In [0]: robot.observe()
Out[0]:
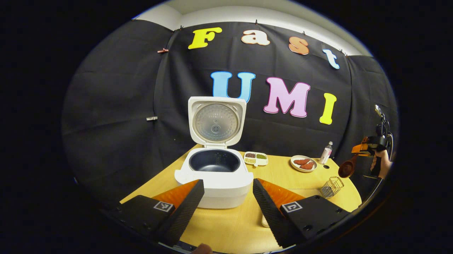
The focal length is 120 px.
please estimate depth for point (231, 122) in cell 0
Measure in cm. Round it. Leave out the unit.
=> 48
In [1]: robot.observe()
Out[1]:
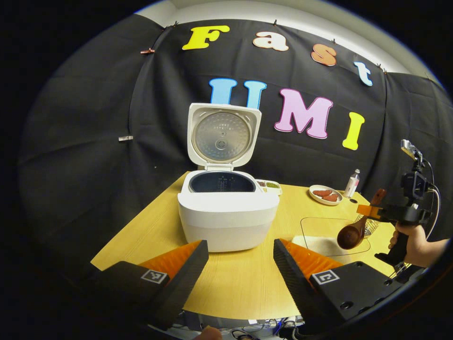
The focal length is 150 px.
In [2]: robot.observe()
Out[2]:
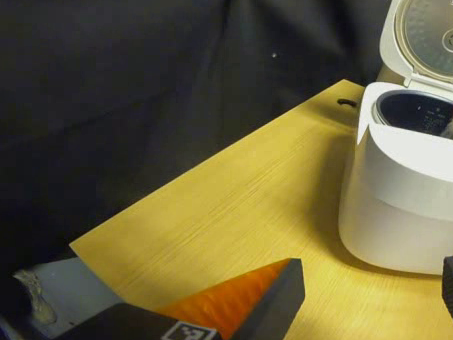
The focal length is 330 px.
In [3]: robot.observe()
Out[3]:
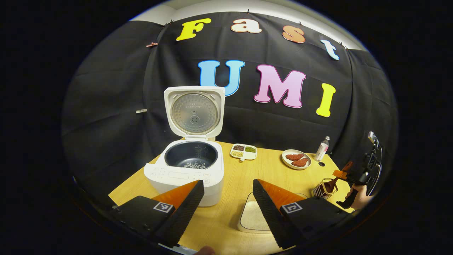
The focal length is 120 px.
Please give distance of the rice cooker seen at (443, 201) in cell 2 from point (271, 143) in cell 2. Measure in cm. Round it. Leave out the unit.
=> 35
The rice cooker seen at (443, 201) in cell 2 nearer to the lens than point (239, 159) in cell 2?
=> Yes.
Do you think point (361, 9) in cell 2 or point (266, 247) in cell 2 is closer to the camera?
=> point (266, 247) in cell 2
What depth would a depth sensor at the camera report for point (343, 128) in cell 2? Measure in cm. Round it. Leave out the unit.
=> 60
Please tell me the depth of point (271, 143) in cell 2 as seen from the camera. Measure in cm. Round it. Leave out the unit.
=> 54
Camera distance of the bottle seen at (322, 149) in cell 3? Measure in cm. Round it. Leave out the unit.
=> 51
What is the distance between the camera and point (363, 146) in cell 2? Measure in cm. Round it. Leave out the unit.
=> 27
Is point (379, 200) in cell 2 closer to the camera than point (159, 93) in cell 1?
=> Yes.
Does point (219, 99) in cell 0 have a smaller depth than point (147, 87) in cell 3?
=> Yes.
